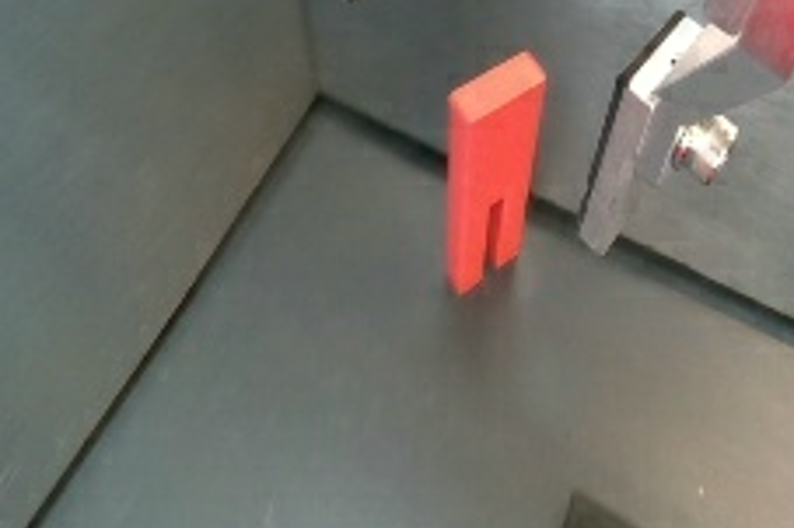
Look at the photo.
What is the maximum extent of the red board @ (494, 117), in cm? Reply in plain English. End to end, the red board @ (494, 117) spans about 9.5 cm.
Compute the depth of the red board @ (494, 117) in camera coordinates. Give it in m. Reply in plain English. From where the picture was taken, the red board @ (494, 117) is about 0.224 m away.
